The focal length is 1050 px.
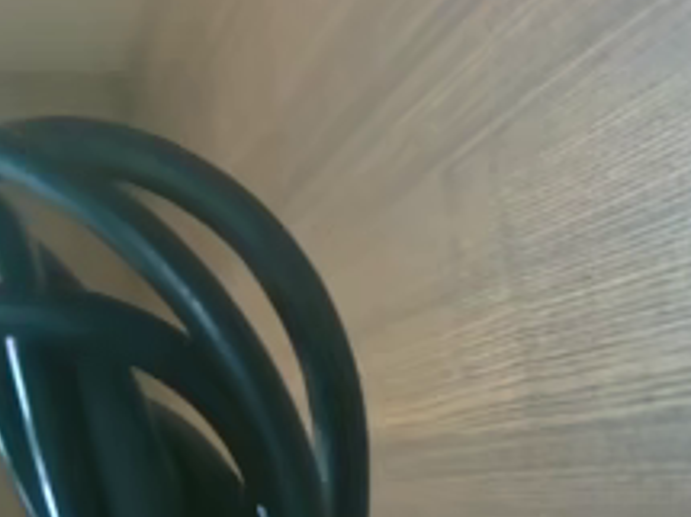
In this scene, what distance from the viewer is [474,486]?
0.39 meters

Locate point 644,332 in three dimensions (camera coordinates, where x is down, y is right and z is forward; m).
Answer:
(0.021, 0.084, 0.300)

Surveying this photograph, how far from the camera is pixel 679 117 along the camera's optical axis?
286 millimetres

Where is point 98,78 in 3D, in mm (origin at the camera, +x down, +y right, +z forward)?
(-168, -233, 980)

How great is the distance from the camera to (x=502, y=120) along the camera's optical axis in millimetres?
369

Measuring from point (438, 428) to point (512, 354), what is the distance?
6.6cm

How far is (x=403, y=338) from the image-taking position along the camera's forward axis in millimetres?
442

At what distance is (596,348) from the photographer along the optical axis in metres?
0.32

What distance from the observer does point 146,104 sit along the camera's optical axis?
35.29 inches

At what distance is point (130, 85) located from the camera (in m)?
0.97

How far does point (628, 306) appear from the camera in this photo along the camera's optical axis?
0.31 meters

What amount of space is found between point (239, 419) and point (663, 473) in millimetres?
234

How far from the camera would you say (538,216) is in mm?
348

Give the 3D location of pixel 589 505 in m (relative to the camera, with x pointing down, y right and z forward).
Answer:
(0.077, 0.075, 0.323)

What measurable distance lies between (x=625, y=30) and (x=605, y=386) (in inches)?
4.07

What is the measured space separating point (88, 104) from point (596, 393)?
0.75m

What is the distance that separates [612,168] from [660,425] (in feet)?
0.25
